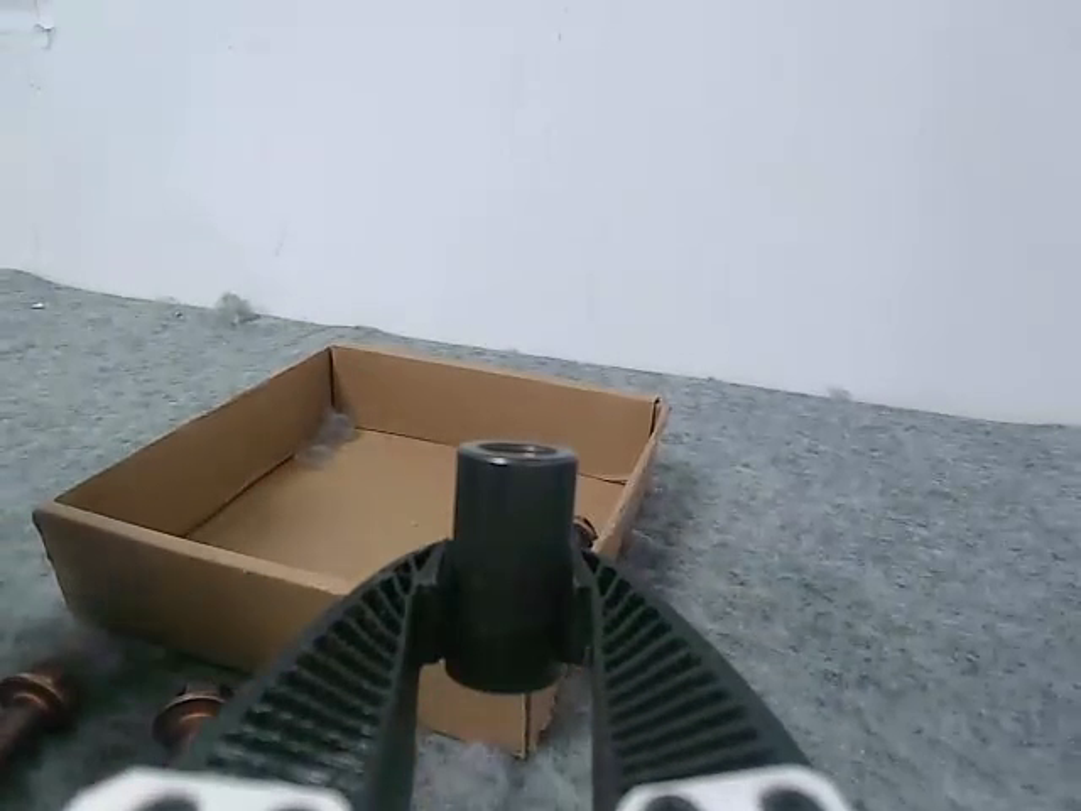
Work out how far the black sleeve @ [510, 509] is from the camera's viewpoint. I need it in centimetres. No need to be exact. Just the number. 11
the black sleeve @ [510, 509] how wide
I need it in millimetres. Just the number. 18
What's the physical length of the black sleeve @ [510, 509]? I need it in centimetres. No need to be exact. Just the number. 4
